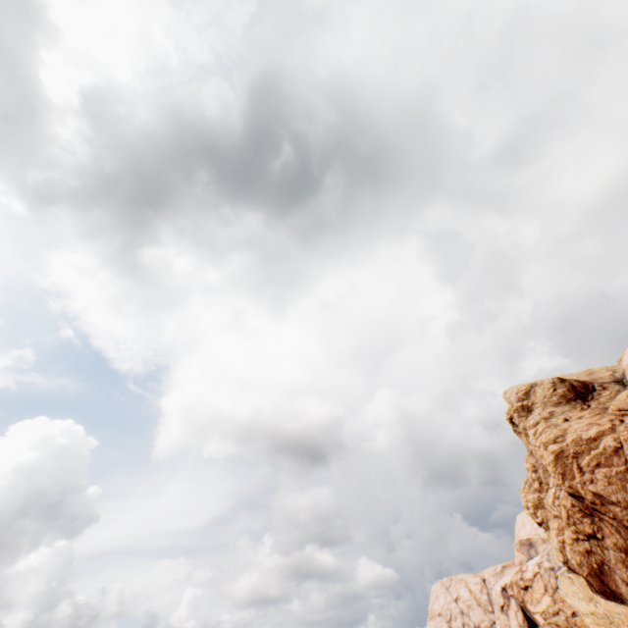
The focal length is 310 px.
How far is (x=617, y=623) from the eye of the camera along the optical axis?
180 ft

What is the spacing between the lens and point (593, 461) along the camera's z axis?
24125 millimetres

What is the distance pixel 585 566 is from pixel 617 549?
11.0ft

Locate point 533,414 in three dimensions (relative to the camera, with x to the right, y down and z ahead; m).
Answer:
(25.86, 11.86, 37.03)

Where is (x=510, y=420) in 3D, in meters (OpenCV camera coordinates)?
(24.87, 13.46, 39.69)

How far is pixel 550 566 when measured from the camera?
259 ft

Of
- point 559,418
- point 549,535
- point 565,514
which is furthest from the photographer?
point 559,418

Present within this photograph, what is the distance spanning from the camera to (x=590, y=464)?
950 inches

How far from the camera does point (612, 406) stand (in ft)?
91.5

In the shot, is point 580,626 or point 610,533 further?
point 580,626

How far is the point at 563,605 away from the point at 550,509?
7017 cm

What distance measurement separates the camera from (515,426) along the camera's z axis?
1543 inches

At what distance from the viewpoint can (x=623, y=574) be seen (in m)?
22.2

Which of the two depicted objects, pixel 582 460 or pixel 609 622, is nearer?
pixel 582 460

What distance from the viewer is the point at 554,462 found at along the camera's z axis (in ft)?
85.1

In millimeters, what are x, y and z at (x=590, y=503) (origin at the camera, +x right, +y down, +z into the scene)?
(20934, 14390, 23797)

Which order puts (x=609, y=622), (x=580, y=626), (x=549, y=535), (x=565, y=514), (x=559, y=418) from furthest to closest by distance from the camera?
(x=580, y=626), (x=609, y=622), (x=559, y=418), (x=549, y=535), (x=565, y=514)

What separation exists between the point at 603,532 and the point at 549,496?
528 cm

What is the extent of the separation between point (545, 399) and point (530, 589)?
78863 mm

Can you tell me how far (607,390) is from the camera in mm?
33969

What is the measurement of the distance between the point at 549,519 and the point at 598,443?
9.55 meters

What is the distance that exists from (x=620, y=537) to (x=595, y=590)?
5.24 m

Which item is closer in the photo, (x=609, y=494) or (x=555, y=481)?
(x=609, y=494)
